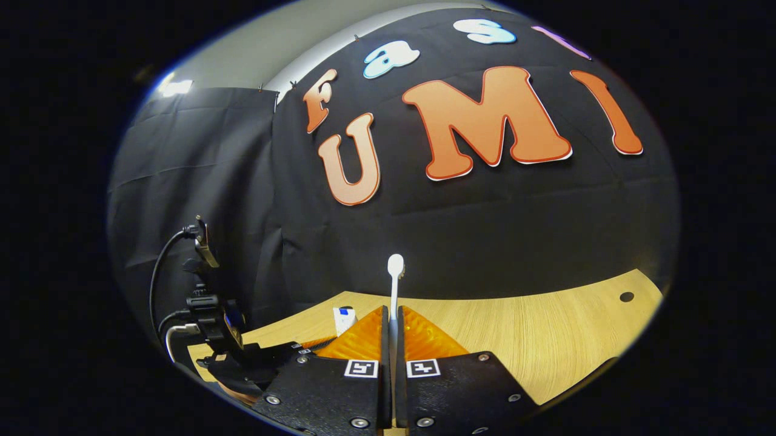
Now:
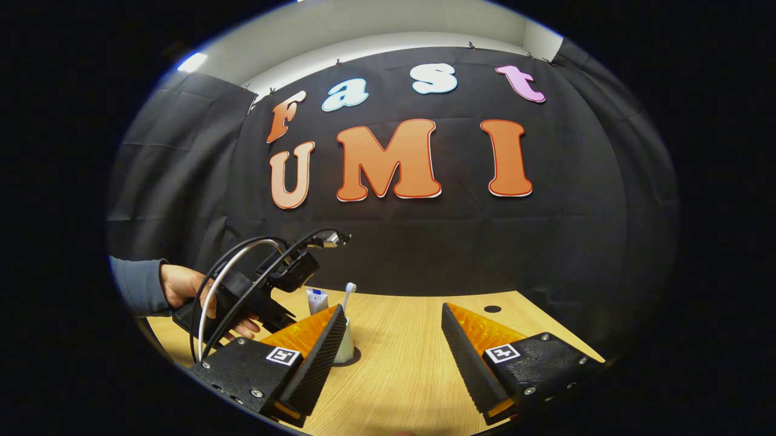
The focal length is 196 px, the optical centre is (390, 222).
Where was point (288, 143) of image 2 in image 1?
[335, 125]
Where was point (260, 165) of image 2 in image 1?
[307, 161]
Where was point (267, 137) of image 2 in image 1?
[306, 127]
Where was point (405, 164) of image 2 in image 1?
[515, 118]
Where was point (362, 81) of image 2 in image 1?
[401, 42]
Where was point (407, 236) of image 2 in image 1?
[539, 220]
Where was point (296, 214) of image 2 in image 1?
[369, 210]
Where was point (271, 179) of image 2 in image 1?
[325, 173]
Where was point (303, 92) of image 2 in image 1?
[332, 70]
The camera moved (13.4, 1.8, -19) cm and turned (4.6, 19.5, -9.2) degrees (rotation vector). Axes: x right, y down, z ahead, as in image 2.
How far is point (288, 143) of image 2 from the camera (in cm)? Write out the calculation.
Match in image 1: (335, 125)
Lens distortion: too large to triangulate
Estimated depth ≈ 73.3 cm
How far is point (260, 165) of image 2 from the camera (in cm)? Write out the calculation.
Match in image 1: (307, 161)
Lens distortion: too large to triangulate
Estimated depth ≈ 77.3 cm
